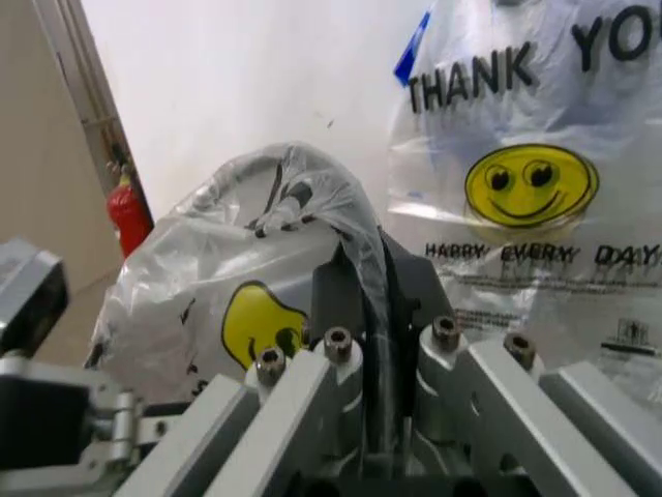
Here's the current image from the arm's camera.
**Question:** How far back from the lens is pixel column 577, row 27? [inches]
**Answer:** about 10.8 inches

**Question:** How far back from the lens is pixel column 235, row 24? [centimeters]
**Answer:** about 50.1 centimeters

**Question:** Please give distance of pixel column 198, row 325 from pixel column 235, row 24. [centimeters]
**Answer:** about 44.2 centimeters

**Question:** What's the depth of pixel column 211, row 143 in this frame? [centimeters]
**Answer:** about 60.9 centimeters

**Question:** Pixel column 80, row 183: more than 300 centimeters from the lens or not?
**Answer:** no

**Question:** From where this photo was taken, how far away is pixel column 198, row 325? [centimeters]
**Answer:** about 16.8 centimeters

